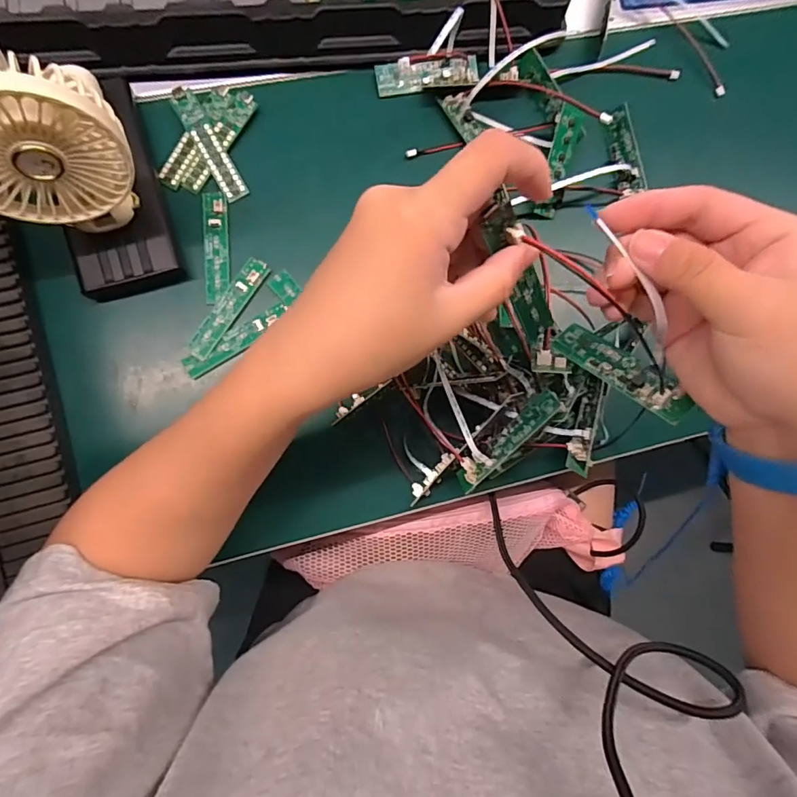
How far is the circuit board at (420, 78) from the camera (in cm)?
38.6
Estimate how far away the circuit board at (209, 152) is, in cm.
36.1
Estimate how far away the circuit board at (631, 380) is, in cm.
26.7
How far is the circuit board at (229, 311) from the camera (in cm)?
35.5
